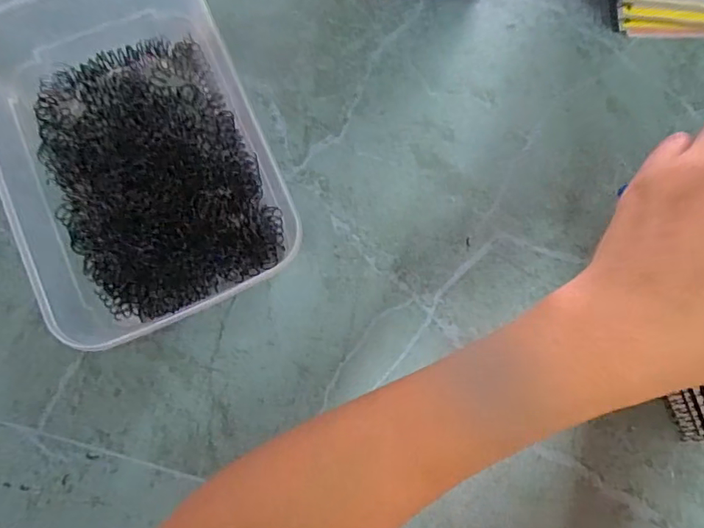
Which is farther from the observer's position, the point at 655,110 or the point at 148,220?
the point at 655,110

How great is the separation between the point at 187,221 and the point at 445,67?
237 millimetres

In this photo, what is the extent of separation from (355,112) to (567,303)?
271 mm

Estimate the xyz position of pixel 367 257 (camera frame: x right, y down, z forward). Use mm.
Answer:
(12, -5, 384)

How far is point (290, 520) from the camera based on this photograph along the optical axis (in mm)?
200

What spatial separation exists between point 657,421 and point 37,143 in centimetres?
48.9

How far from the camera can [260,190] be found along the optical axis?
1.213ft

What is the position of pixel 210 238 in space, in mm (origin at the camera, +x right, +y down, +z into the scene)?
(-94, -17, 347)

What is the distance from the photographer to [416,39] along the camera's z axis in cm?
41.7

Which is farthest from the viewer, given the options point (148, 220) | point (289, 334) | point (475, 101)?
point (475, 101)

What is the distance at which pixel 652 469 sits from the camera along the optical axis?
0.36 metres

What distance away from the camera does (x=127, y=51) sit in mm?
399

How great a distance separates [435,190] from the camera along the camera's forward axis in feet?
1.29

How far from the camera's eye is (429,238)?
0.39 metres

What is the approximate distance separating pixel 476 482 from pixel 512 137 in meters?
0.26

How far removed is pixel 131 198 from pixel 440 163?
0.22 m

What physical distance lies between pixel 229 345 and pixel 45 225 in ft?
0.47

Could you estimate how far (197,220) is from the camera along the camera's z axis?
0.34 meters

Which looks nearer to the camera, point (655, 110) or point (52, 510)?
point (52, 510)

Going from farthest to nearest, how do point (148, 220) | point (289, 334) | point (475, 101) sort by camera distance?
point (475, 101) → point (289, 334) → point (148, 220)

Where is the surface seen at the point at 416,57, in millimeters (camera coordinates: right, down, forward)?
(52, -166, 415)

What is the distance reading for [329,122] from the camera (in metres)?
0.40

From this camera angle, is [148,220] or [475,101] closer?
[148,220]
